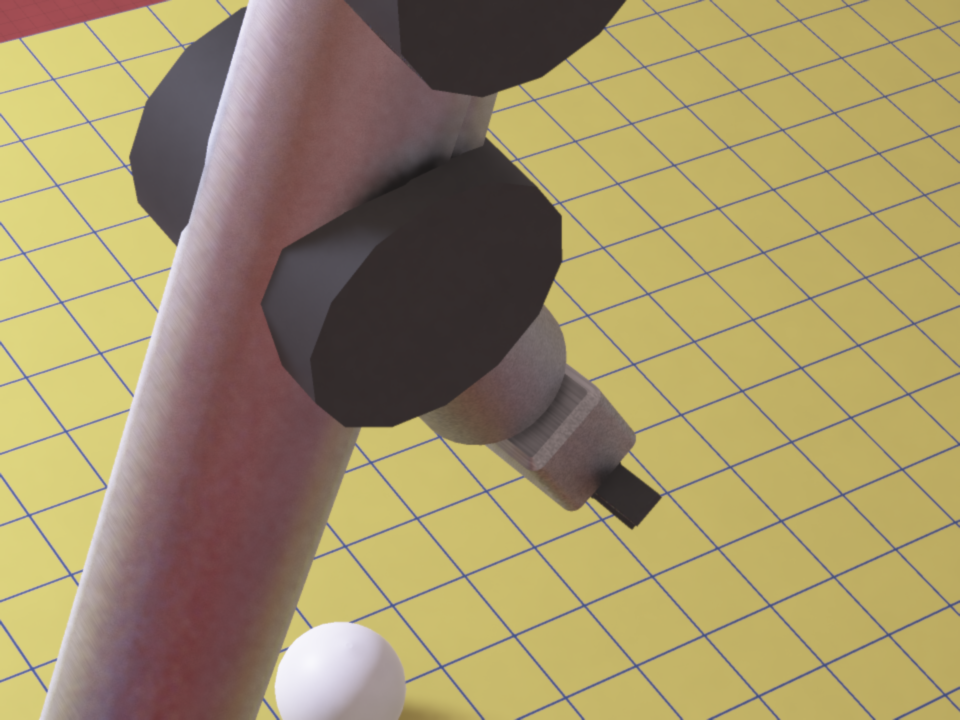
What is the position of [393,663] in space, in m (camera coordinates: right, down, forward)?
(-0.047, 0.166, 1.406)

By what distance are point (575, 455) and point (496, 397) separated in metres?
0.055

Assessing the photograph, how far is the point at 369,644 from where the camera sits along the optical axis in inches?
55.17

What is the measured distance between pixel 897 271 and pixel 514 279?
3.192 ft

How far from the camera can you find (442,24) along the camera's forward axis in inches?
30.39

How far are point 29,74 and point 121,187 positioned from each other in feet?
0.442

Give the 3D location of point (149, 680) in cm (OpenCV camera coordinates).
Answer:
(-12.4, 12.0, 96.8)

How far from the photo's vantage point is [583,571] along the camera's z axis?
1.563 m

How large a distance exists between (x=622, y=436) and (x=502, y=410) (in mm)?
69

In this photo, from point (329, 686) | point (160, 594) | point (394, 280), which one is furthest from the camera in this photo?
point (329, 686)

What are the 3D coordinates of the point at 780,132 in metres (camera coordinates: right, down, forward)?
(0.224, -0.170, 1.920)

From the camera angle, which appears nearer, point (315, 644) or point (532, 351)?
point (532, 351)

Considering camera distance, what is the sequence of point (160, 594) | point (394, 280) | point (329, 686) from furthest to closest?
point (329, 686)
point (160, 594)
point (394, 280)

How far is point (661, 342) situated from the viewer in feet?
5.666

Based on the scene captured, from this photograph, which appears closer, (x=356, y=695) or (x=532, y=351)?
(x=532, y=351)

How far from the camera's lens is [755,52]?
1990mm

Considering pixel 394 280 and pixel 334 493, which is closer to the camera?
pixel 394 280

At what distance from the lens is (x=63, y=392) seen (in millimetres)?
1602

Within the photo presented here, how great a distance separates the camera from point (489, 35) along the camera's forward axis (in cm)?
78.9

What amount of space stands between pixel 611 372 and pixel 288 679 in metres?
0.391

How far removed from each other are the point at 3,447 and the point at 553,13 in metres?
0.835

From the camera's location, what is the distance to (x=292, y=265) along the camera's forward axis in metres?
0.848

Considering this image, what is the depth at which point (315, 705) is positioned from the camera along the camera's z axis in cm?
138.6
